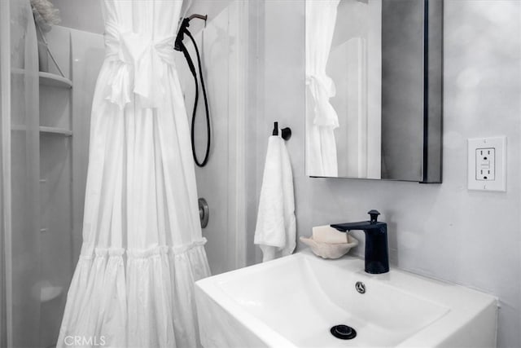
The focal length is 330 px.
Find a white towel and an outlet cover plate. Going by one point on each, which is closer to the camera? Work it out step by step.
White towel: at (277, 204), depth ≈ 106.8 cm
Outlet cover plate: at (494, 164), depth ≈ 68.0 cm
Comparison: 68.0 < 106.8
Closer: outlet cover plate
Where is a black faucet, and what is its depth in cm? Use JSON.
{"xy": [372, 242], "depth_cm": 79.9}
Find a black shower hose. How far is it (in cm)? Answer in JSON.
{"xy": [194, 73], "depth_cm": 143.6}
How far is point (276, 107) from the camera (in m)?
1.220
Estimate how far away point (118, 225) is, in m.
1.019
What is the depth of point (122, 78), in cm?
101.4
